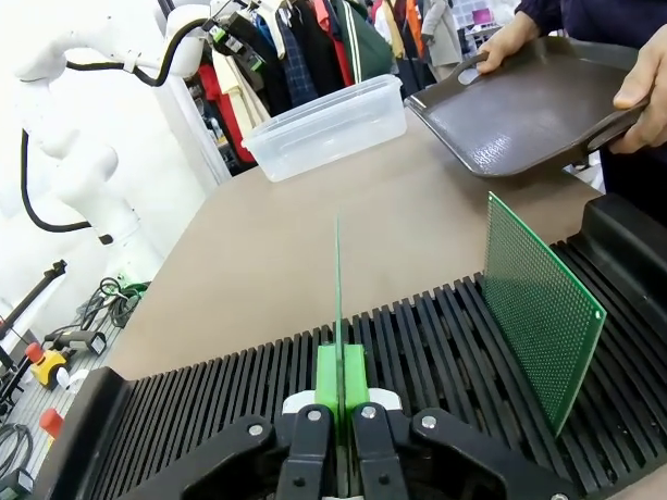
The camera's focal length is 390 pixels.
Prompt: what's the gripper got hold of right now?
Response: a thin green circuit board

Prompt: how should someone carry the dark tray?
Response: hold it by the handles on both ends and keep it level.

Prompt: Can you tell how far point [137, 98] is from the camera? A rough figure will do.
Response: 171 cm.

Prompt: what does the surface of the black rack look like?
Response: rows of narrow parallel slots

